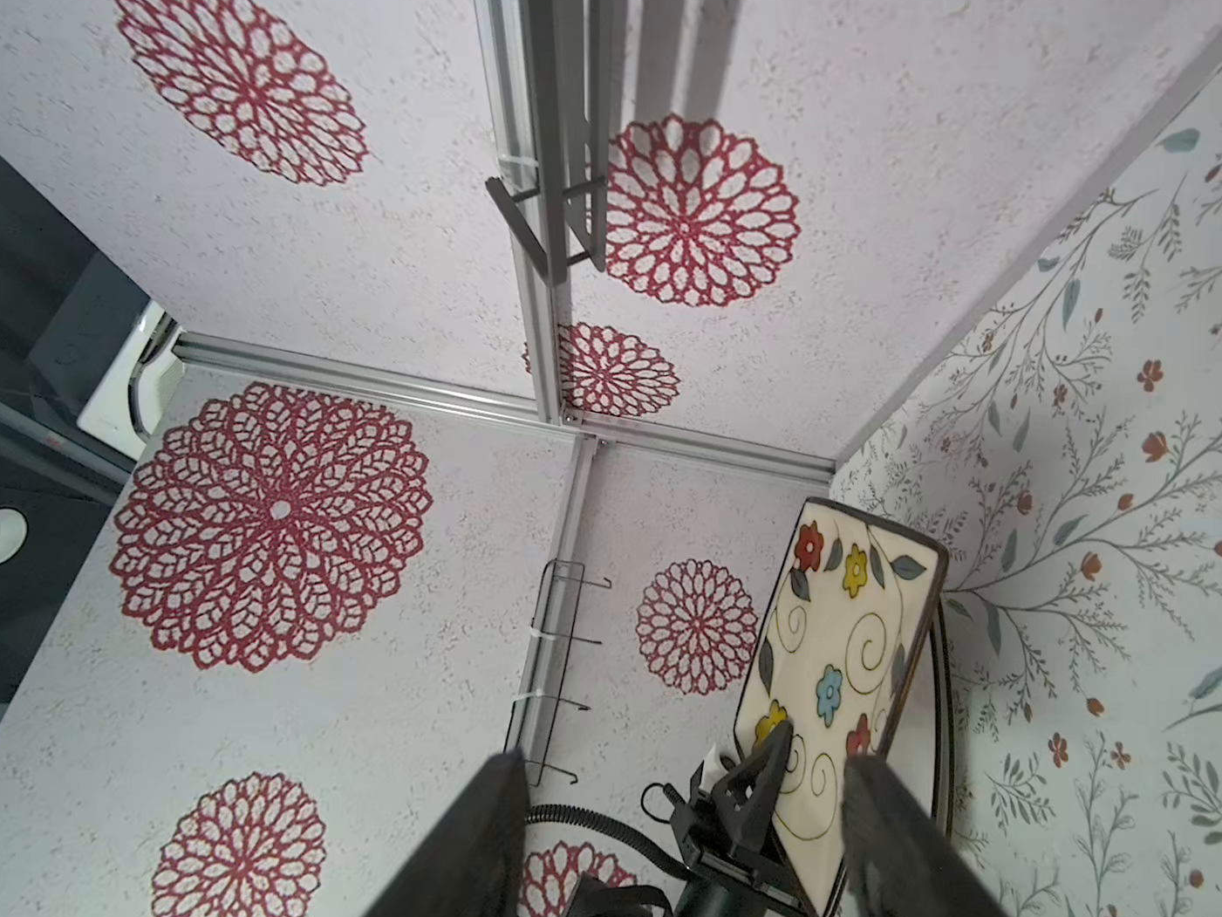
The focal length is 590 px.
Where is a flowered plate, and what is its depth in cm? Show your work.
Pixel: (857, 590)
Edges: (775, 830), (884, 520)
Apparent span = √((884 - 775)² + (830 - 520)²) = 329 px
Actual span ≈ 21.3 cm
Distance from the camera = focal length × actual span / apparent span = 590 × 21.3 / 329 = 38.2 cm
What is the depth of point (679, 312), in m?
0.647
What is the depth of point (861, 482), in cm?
72.5
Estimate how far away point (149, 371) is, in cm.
211.0
